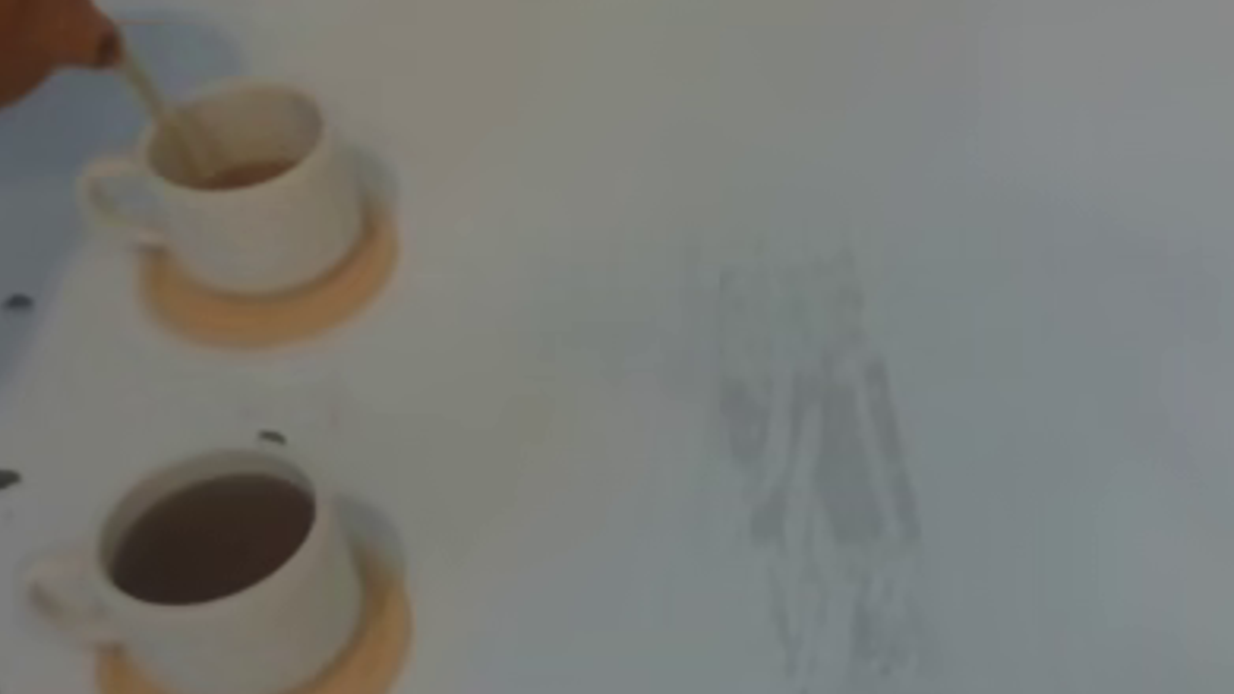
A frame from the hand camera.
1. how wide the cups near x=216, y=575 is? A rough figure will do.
~54 mm.
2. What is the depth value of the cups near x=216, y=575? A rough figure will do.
~423 mm.
